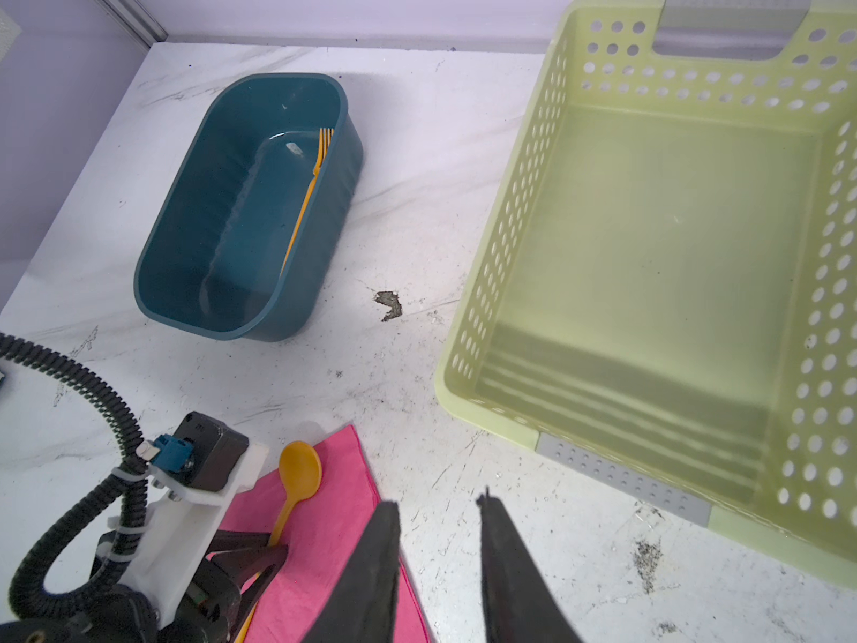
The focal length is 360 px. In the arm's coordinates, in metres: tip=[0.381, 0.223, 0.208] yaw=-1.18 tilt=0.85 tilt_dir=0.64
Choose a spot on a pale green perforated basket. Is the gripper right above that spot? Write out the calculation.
Pale green perforated basket: at (692, 331)
Where the gripper would land: (498, 473)
Offset right in the picture ≈ 0.143 m
Offset up in the picture ≈ 0.089 m
Picture right, in the arm's axes = (cos(yaw), sin(yaw)) = (cos(-1.18), sin(-1.18)) = (0.381, -0.925)
Picture up, in the arm's axes = (-sin(yaw), cos(yaw)) = (0.925, 0.381)
Move = offset right × picture right + offset up × picture up = 0.143 × (0.381, -0.925) + 0.089 × (0.925, 0.381) = (0.137, -0.098) m
Goal = tip + move = (0.381, 0.223) + (0.137, -0.098) = (0.518, 0.125) m
Distance to move = √(0.137² + (-0.098)²) = 0.168 m
Lined up (within 0.02 m)? 0.168 ≥ 0.02, so no
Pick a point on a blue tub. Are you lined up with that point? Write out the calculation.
Blue tub: at (210, 284)
Where the gripper would land: (498, 473)
Offset right in the picture ≈ -0.289 m
Offset up in the picture ≈ 0.171 m
Picture right, in the arm's axes = (cos(yaw), sin(yaw)) = (cos(-1.18), sin(-1.18)) = (0.381, -0.925)
Picture up, in the arm's axes = (-sin(yaw), cos(yaw)) = (0.925, 0.381)
Move = offset right × picture right + offset up × picture up = -0.289 × (0.381, -0.925) + 0.171 × (0.925, 0.381) = (0.048, 0.332) m
Goal = tip + move = (0.381, 0.223) + (0.048, 0.332) = (0.429, 0.555) m
Distance to move = √(0.048² + 0.332²) = 0.335 m
Lined up (within 0.02 m)? 0.335 ≥ 0.02, so no
